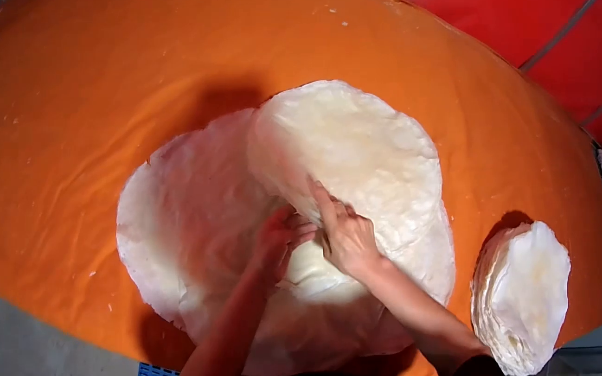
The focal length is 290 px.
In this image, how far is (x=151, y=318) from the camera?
371mm

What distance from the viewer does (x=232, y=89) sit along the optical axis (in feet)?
1.89

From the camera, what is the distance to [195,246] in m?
0.42

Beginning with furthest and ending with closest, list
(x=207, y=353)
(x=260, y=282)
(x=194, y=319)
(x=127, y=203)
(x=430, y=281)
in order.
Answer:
(x=430, y=281)
(x=127, y=203)
(x=194, y=319)
(x=260, y=282)
(x=207, y=353)

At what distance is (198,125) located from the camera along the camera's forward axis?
521mm

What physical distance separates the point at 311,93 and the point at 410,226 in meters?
0.33

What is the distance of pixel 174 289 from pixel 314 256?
0.786 ft

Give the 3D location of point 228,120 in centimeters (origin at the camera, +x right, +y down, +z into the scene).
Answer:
(-14.2, -13.3, 53.6)

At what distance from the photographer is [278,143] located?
1.496 feet

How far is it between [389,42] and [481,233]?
1.989 feet

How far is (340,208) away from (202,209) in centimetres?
22.5

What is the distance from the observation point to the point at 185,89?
552 mm

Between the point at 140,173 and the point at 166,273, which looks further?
the point at 140,173

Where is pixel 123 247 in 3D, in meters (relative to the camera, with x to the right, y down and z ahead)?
(-0.291, 0.095, 0.394)

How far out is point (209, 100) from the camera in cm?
55.6

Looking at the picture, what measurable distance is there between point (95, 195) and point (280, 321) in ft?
1.31

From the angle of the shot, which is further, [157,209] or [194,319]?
[157,209]

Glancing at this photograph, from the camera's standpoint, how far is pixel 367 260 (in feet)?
1.22

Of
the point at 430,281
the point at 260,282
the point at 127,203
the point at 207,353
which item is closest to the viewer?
the point at 207,353

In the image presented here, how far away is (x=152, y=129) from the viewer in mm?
500

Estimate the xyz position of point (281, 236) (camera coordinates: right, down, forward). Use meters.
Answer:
(-0.025, 0.063, 0.370)

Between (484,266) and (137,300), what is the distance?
2.374 ft

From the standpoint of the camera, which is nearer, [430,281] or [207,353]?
[207,353]
